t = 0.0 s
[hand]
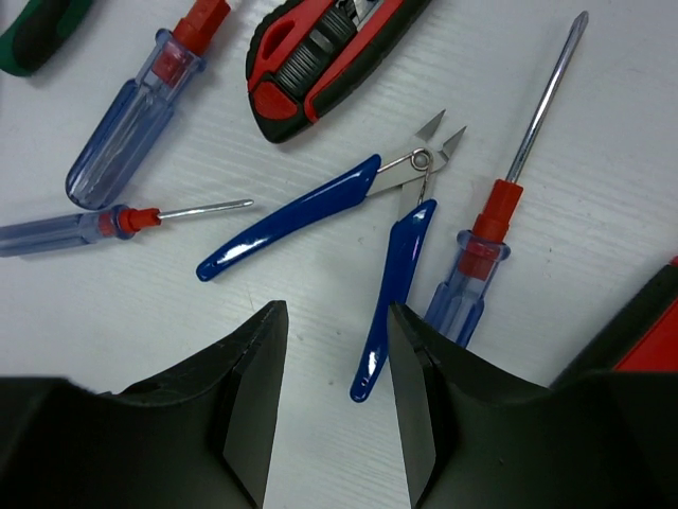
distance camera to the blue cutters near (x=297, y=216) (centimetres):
16.8
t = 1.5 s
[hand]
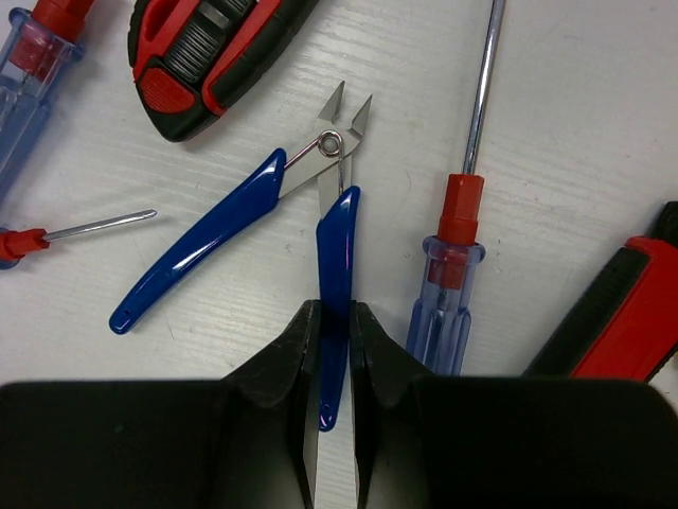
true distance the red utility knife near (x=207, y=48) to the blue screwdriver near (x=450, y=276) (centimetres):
10.4
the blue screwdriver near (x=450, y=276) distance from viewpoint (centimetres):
13.9
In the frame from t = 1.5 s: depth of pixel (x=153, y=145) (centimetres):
14.6
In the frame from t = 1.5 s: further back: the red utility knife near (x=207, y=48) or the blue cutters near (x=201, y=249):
blue cutters
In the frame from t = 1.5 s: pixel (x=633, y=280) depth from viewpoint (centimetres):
13.8
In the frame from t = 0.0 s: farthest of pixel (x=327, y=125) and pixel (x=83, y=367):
pixel (x=83, y=367)
